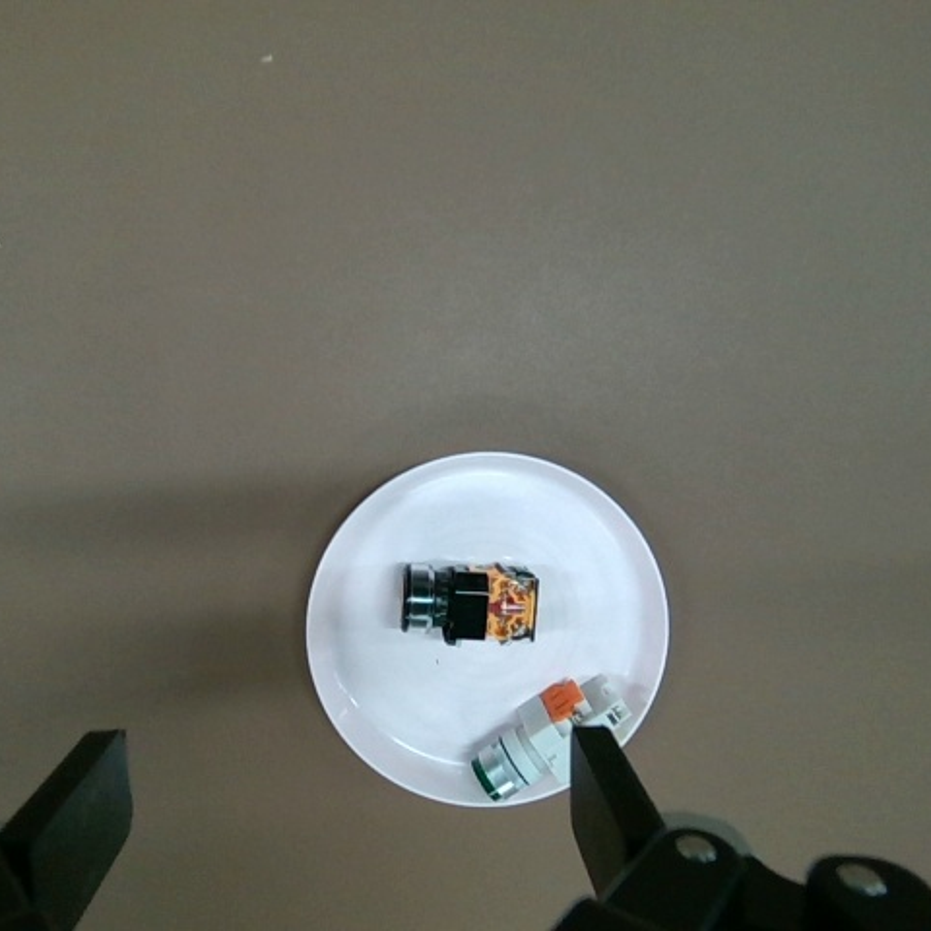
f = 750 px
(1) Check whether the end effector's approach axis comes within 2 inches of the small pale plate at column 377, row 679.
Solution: no
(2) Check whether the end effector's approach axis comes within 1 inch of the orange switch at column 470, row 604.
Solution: no
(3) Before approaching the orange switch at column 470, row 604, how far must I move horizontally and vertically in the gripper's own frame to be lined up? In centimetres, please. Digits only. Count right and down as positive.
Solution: [4.8, 3.0]
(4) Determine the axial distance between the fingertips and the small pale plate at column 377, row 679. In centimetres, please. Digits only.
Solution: 22.6
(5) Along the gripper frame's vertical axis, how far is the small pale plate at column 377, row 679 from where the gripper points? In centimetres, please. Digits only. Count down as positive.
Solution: 7.9
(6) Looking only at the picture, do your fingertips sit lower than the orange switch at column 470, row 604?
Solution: yes
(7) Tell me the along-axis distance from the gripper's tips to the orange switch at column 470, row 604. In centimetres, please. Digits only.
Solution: 20.2
